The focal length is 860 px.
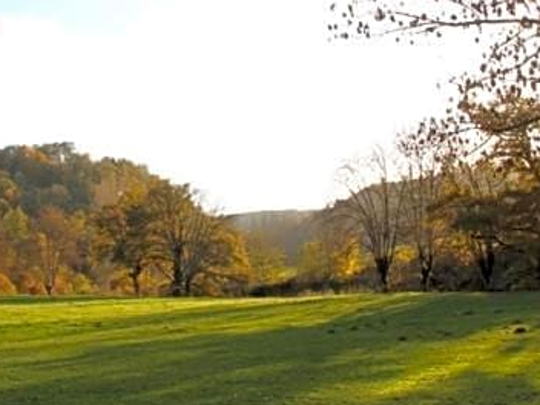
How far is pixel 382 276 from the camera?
72.2m

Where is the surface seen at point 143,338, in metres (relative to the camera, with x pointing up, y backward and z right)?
(-3.91, -24.55, -3.64)

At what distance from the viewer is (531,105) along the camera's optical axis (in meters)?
12.5

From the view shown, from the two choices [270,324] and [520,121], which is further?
[270,324]

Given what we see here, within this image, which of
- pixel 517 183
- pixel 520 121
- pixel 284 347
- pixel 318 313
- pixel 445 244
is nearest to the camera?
pixel 520 121

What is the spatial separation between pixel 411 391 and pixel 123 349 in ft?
30.1

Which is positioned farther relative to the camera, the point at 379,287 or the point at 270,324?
the point at 379,287

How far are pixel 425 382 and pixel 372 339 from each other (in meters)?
8.68

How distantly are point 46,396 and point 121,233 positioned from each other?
65935mm

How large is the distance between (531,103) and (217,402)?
6379 mm

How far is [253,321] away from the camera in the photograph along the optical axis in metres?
32.3

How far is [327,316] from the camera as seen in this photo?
114 ft

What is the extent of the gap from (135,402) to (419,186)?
198ft

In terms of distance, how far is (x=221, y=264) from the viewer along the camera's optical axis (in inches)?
3035

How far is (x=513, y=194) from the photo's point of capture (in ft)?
181

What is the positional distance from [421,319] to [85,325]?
11907 mm

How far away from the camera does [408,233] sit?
71407mm

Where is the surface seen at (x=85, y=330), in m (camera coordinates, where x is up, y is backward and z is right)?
(-4.13, -27.33, -5.95)

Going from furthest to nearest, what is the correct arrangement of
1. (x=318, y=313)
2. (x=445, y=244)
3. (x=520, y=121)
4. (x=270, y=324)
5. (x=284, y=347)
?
1. (x=445, y=244)
2. (x=318, y=313)
3. (x=270, y=324)
4. (x=284, y=347)
5. (x=520, y=121)

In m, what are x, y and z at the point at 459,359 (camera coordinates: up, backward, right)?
(-3.39, -19.04, 4.07)

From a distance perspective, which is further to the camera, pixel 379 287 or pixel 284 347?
pixel 379 287

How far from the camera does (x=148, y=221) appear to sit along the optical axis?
78240 millimetres

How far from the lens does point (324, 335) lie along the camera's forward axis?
84.8ft
